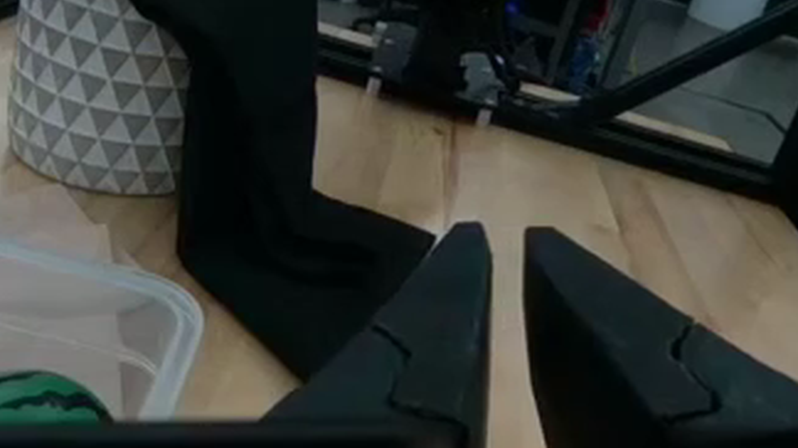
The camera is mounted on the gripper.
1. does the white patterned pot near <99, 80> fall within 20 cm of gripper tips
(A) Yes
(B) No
(B)
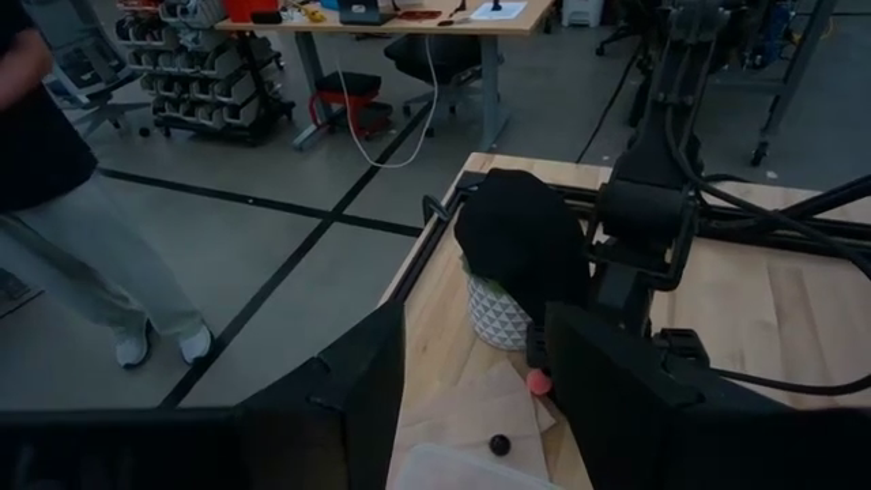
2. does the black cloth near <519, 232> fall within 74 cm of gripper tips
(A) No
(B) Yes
(B)
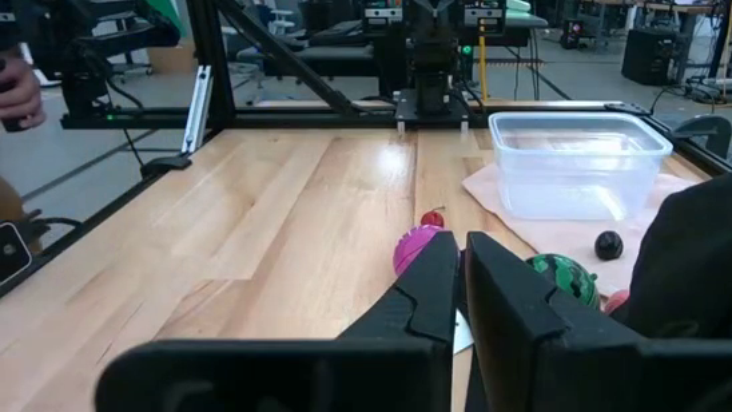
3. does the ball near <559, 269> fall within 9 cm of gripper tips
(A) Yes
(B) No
(B)
